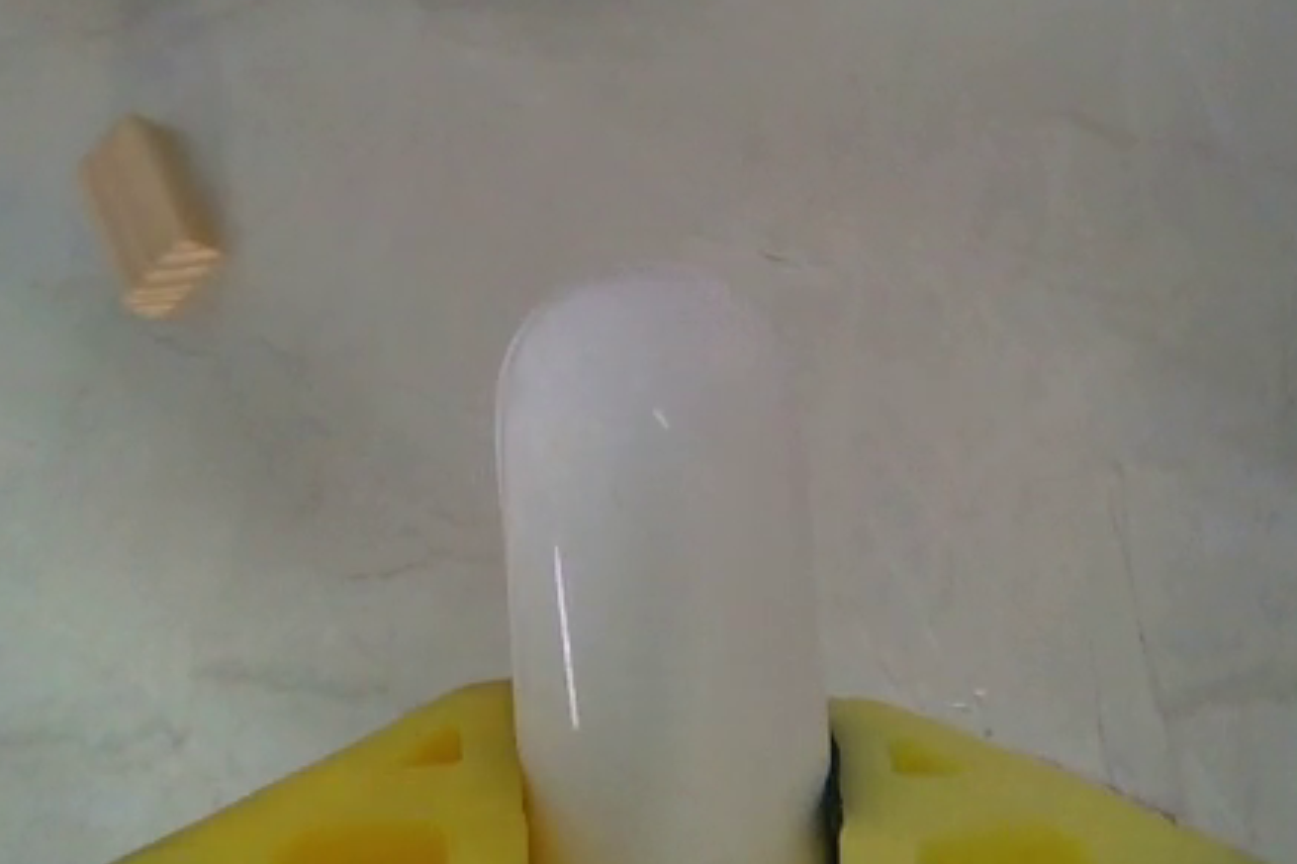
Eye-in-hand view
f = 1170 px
width of the small wooden block?

31 millimetres

What depth would a depth sensor at the camera report for the small wooden block?

334 millimetres

